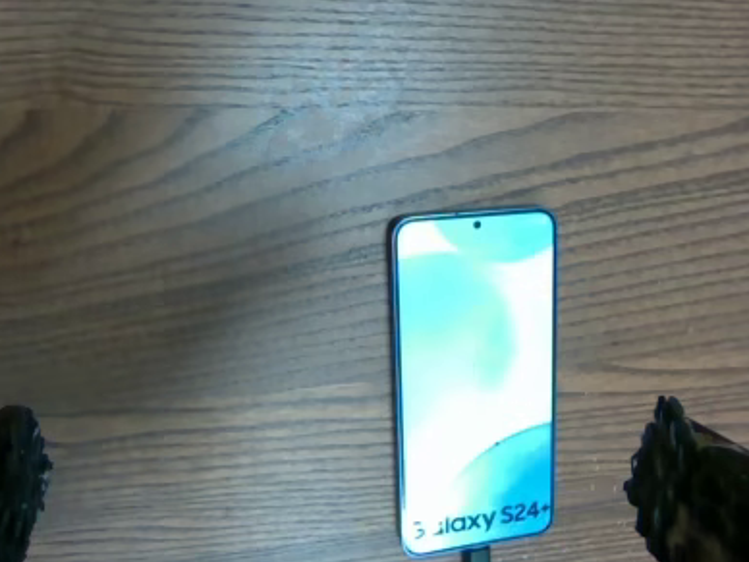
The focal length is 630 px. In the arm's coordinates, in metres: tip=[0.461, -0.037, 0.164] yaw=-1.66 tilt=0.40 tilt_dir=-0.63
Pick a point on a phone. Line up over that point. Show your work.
Phone: at (471, 257)
Spot straight below the gripper: (259, 256)
Error right in the picture ~ 0.089 m
Error up in the picture ~ -0.001 m
Picture right, in the arm's axes = (cos(yaw), sin(yaw)) = (cos(-1.66), sin(-1.66)) = (-0.089, -0.996)
Picture up, in the arm's axes = (-sin(yaw), cos(yaw)) = (0.996, -0.089)
Move = error right * picture right + error up * picture up = 0.089 * (-0.089, -0.996) + (-0.001) * (0.996, -0.089) = (-0.009, -0.089) m
New position = tip + move = (0.461, -0.037) + (-0.009, -0.089) = (0.452, -0.126) m
Distance to move = sqrt((-0.009)**2 + (-0.089)**2) = 0.089 m
Lined up before moving (within 0.02 m)? 0.089 >= 0.02, so no
